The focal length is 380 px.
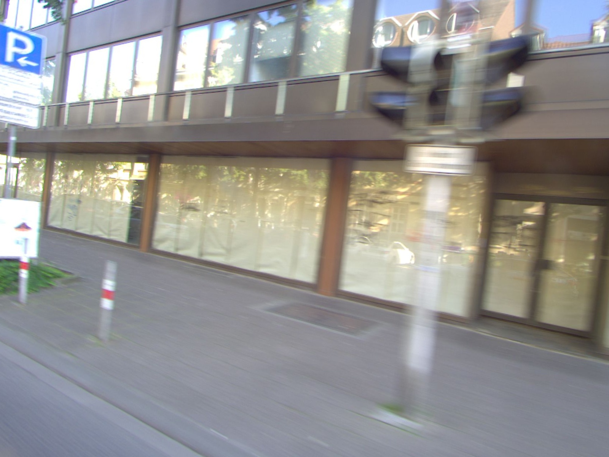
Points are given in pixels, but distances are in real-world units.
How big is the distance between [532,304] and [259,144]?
589cm

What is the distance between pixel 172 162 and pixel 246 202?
9.57 ft

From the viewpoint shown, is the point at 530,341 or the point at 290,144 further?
the point at 290,144

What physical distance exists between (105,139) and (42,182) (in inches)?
254

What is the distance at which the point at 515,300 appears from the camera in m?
6.80

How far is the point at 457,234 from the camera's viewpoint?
21.3 feet

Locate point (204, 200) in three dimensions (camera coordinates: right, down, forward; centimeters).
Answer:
(-257, -70, 984)

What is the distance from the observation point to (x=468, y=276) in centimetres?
632

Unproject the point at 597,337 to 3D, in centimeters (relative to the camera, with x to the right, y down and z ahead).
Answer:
(479, 171, 594)

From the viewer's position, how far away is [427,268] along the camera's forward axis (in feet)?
21.9

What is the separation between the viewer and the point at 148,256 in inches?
402

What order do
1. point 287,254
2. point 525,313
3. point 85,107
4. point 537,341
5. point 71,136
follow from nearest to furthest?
point 537,341, point 525,313, point 287,254, point 71,136, point 85,107

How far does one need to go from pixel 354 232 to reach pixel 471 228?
2.19 m

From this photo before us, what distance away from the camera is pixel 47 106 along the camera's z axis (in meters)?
12.1

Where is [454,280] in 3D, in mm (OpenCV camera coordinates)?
(2620, 868, 6457)

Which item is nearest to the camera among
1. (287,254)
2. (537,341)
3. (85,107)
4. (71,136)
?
(537,341)

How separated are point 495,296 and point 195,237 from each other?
7.20 m

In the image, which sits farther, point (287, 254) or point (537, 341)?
point (287, 254)

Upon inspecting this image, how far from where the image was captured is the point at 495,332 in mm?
6164

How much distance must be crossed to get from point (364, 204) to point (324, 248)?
121 cm

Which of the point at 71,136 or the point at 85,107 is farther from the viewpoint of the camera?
the point at 85,107

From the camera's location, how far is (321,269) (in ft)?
25.4

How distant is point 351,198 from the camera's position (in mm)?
7533
